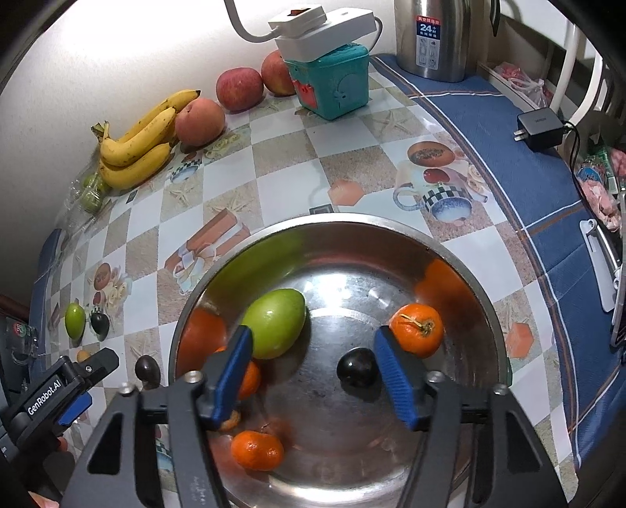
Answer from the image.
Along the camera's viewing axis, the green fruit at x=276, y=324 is 14.7 centimeters out.
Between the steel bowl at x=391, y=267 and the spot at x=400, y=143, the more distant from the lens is the spot at x=400, y=143.
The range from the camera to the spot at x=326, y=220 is 16.6 centimeters.
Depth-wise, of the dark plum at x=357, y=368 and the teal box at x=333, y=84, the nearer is the dark plum.
